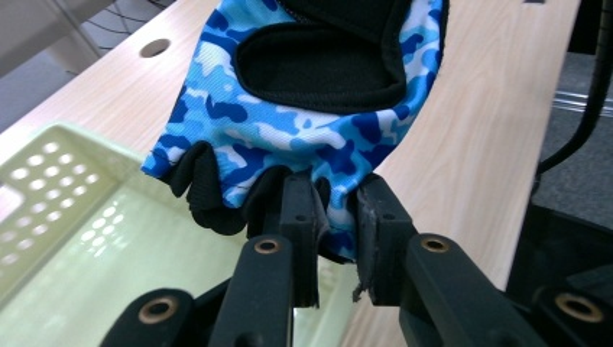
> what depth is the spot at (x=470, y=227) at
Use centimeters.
About 23.1 cm.
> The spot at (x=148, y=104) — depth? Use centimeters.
Close to 38.5 cm.
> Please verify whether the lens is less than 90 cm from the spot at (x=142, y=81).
Yes.
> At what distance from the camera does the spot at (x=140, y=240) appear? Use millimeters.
Its depth is about 274 mm.
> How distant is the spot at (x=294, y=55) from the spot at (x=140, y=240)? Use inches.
They're about 9.7 in apart.
